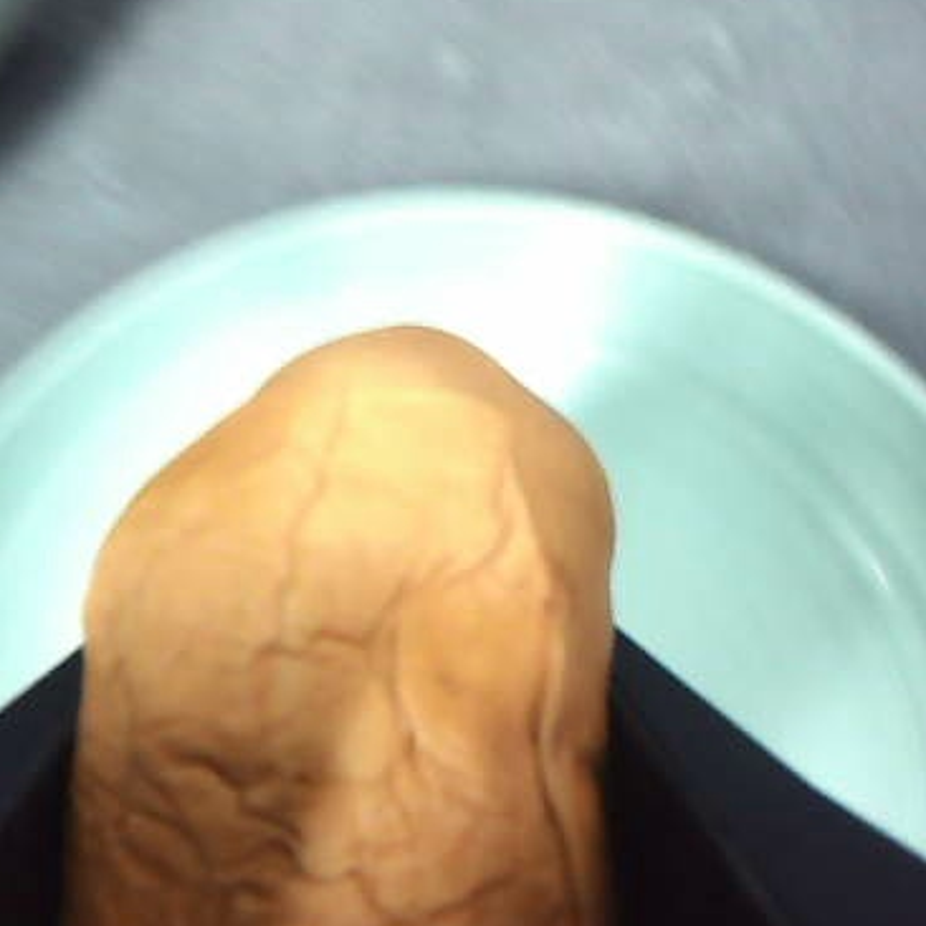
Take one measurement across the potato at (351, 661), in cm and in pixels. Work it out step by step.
Actual span ≈ 4.3 cm
Edges: (87, 661), (608, 661)
Span in pixels = 608 - 87 = 521 px
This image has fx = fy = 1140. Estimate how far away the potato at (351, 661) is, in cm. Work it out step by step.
Distance from the camera = focal length × actual span / span in pixels = 1140 × 4.3 / 521 = 9.4 cm
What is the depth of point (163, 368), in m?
0.214
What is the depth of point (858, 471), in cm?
18.5
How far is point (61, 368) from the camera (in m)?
0.208
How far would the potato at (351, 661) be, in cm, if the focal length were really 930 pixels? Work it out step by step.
Distance from the camera = focal length × actual span / span in pixels = 930 × 4.3 / 521 = 7.7 cm
